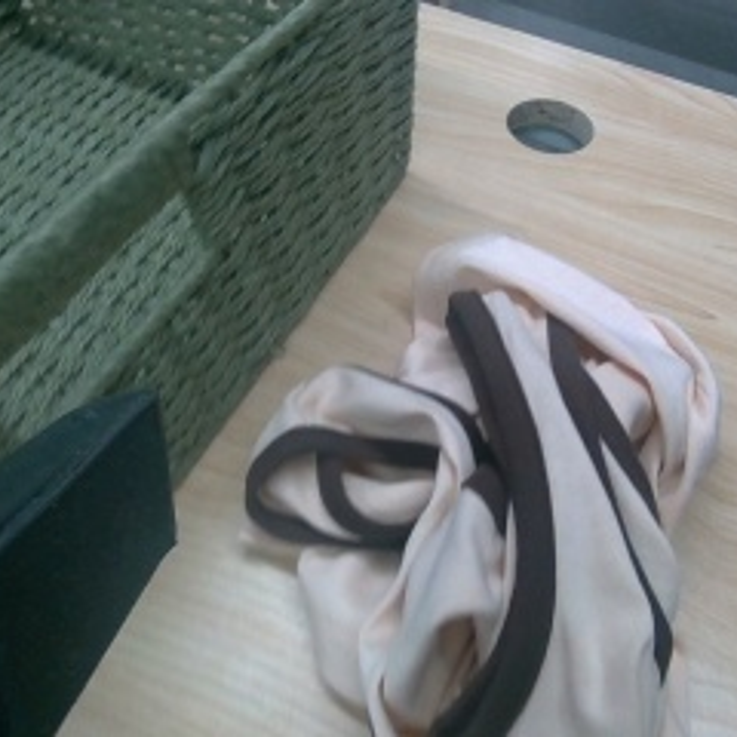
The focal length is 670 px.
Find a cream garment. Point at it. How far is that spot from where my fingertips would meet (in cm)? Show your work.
Where the fingertips would meet: at (472, 406), depth ≈ 11.2 cm
Cream garment: at (477, 483), depth ≈ 18.0 cm
Ahead = object depth − fingertip depth = 18.0 − 11.2 = 6.8 cm
Right of the fingertips ≈ 0.7 cm
Down from the fingertips ≈ 2.5 cm
Total distance = √(ahead² + right² + down²) = √(6.8² + 0.7² + 2.5²) = 7.3 cm
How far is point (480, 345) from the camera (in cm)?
21.8
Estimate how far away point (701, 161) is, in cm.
36.8
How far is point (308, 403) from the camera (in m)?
0.231
